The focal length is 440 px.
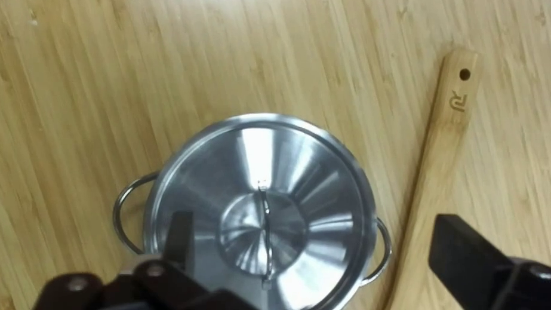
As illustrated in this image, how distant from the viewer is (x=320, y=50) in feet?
0.928

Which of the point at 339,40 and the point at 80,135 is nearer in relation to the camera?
the point at 80,135

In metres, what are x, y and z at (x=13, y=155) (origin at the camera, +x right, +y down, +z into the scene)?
(-0.158, 0.000, 0.252)

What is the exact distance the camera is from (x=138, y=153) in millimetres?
265

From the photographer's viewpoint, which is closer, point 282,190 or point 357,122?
point 282,190

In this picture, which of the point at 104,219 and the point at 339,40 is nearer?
the point at 104,219

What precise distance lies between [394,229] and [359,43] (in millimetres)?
123

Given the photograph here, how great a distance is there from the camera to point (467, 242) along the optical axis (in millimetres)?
142

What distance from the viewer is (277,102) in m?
0.279

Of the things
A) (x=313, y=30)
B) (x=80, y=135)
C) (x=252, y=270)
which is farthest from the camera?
(x=313, y=30)

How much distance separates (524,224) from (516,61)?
11.0cm

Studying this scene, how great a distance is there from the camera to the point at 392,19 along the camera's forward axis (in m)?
0.292

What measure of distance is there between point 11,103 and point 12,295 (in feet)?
0.388

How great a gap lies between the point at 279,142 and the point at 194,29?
0.341 feet

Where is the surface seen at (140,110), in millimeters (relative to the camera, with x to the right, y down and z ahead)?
(-83, -27, 264)

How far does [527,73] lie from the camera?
12.28 inches

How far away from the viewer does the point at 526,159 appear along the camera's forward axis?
314 millimetres

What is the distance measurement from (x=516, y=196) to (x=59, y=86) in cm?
30.6

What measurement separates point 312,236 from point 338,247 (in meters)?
0.015

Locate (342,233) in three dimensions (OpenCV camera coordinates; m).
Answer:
(0.033, 0.039, 0.220)

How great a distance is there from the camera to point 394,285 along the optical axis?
0.966ft

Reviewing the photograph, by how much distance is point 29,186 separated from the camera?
0.834 ft

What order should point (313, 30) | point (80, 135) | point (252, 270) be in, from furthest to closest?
point (313, 30) → point (80, 135) → point (252, 270)
